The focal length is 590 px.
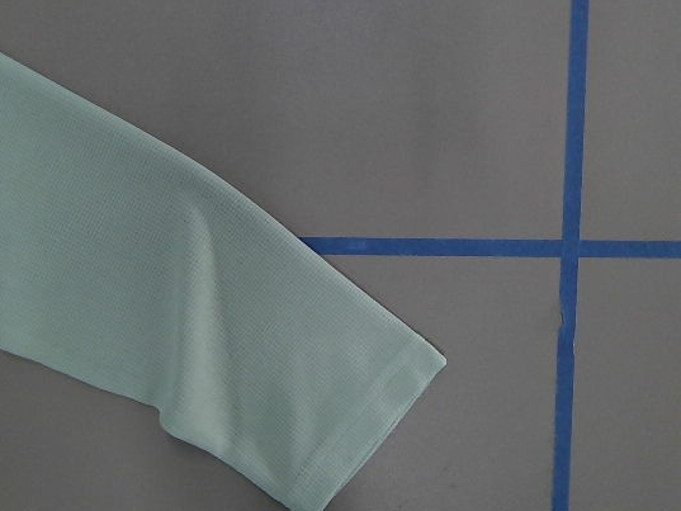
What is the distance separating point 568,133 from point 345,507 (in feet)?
0.82

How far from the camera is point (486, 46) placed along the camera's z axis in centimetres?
32.6

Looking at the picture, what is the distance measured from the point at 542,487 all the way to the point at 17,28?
1.296ft

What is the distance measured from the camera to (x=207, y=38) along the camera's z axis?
12.72 inches

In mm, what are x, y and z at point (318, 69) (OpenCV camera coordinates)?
(-12, -104, 325)

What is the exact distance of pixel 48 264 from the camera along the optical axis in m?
0.33

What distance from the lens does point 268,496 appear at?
0.34 meters

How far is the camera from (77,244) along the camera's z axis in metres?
0.33

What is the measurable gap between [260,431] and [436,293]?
129 millimetres

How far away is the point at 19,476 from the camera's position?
337 millimetres

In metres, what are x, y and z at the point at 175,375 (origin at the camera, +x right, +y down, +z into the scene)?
(-0.094, 0.069, 0.335)

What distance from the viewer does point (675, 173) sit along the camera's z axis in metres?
0.33

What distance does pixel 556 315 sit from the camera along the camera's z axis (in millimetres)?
336

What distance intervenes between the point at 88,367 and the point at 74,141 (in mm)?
127

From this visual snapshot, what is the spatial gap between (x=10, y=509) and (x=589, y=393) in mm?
341

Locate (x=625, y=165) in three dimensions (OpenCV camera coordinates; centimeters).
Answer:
(16.1, -5.1, 33.1)

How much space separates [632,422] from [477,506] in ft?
0.34

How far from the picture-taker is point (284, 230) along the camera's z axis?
0.33 meters
